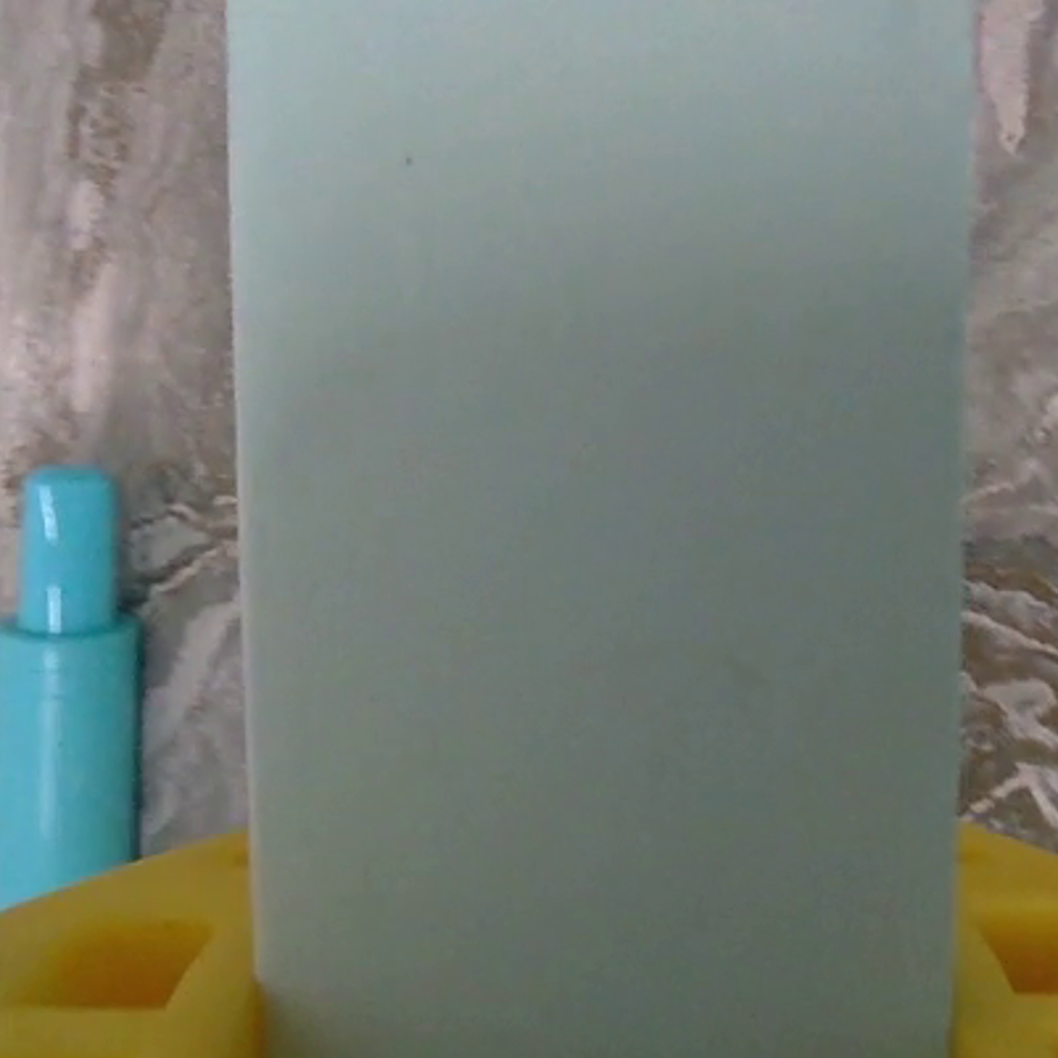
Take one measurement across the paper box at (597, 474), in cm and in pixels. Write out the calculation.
True size: about 4.1 cm
Opposite edges: (241, 474), (961, 474)
Apparent size = 961 - 241 = 720 px
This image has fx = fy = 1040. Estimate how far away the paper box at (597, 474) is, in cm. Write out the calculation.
Distance = focal length * true size / apparent size = 1040 * 4.1 / 720 = 5.9 cm
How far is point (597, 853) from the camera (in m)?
0.06
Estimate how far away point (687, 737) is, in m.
0.06
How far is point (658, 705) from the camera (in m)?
0.06
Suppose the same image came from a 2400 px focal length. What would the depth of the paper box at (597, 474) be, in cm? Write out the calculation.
Distance = focal length * true size / apparent size = 2400 * 4.1 / 720 = 13.7 cm
